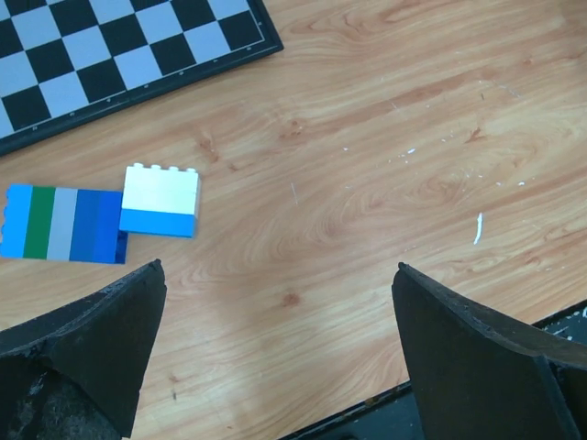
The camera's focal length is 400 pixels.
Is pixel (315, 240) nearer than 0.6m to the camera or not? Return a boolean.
true
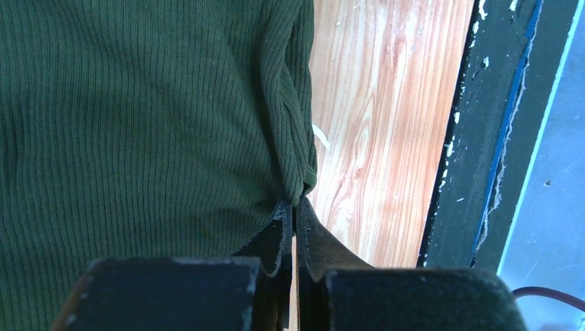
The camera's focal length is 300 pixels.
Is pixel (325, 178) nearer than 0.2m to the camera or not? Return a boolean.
true
